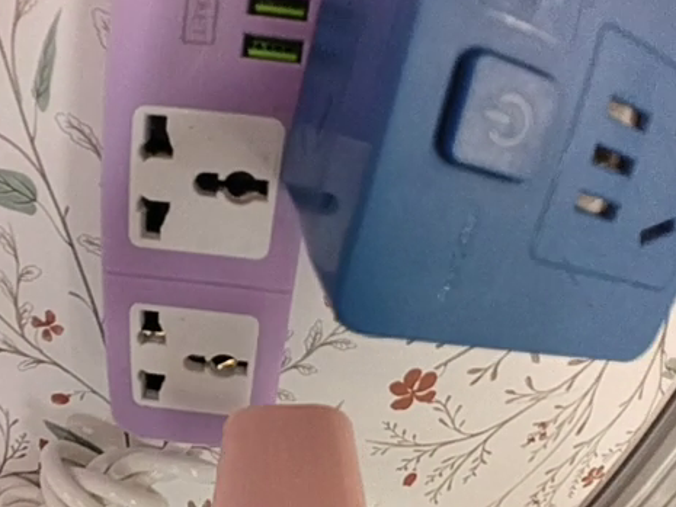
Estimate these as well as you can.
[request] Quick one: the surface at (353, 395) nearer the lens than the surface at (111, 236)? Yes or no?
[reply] No
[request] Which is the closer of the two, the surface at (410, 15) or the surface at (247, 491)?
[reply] surface at (410, 15)
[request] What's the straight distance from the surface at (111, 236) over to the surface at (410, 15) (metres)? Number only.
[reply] 0.090
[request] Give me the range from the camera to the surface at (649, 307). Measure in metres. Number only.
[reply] 0.067
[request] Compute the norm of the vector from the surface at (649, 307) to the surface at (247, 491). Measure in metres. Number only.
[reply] 0.069
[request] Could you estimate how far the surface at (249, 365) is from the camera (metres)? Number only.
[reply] 0.128
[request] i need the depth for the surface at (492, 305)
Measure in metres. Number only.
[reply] 0.062
